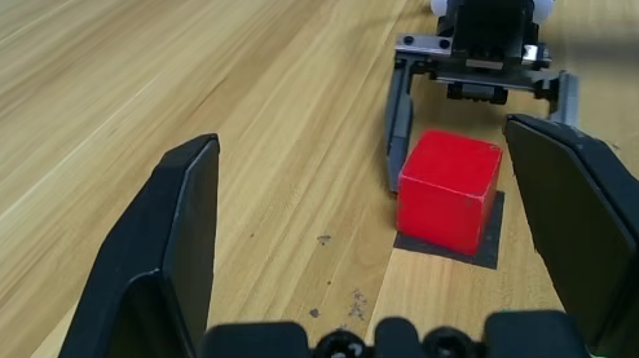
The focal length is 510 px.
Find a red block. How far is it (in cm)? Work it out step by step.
Position in the image: (448, 182)
Edges: (432, 242), (460, 136)
Size in pixels = √((460 − 432)² + (242 − 136)²) = 110 px
True size ≈ 5.5 cm
Distance from the camera = focal length × true size ÷ size in pixels = 510 × 5.5 ÷ 110 = 25.5 cm
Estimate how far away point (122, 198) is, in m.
0.30
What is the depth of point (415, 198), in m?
0.24
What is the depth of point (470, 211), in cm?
23.1
